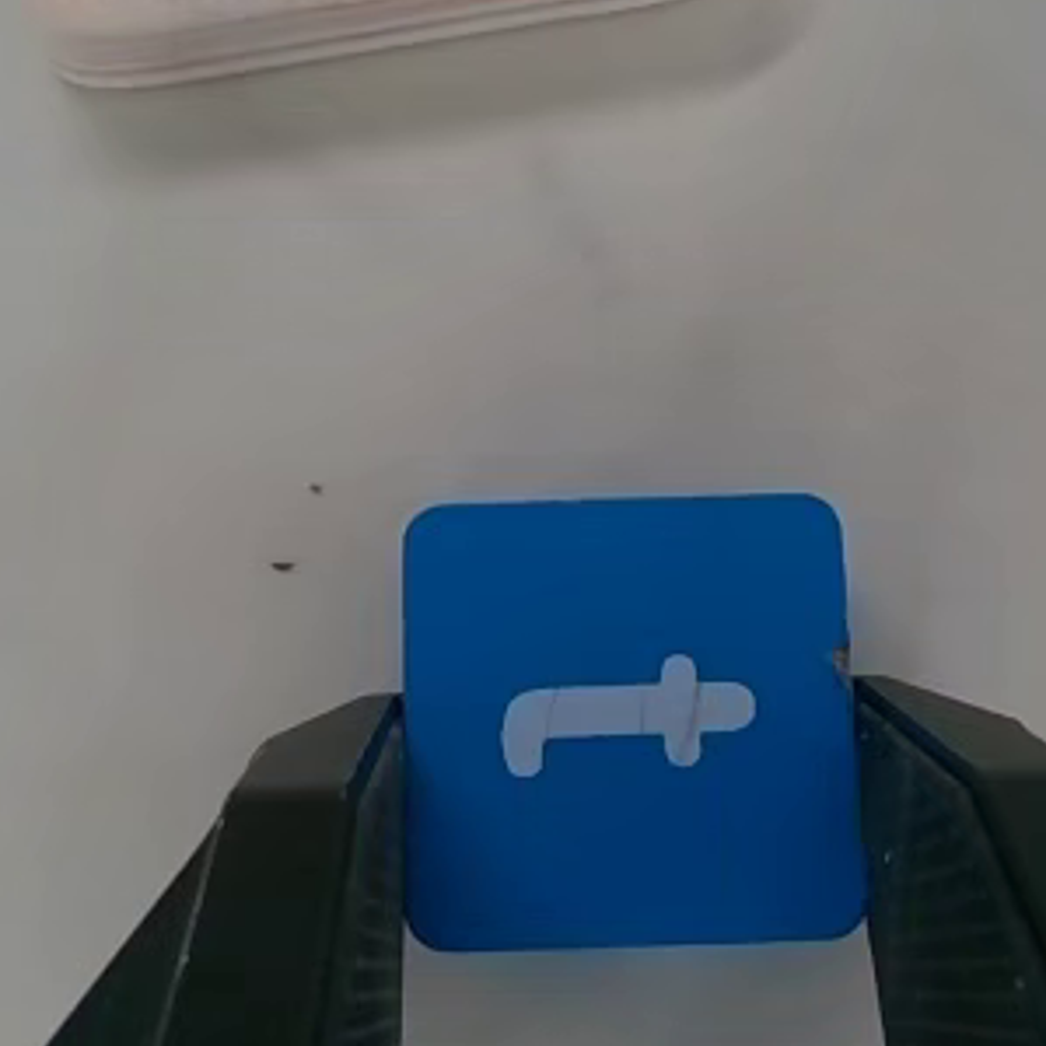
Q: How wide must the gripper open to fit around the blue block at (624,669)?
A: about 0.030 m
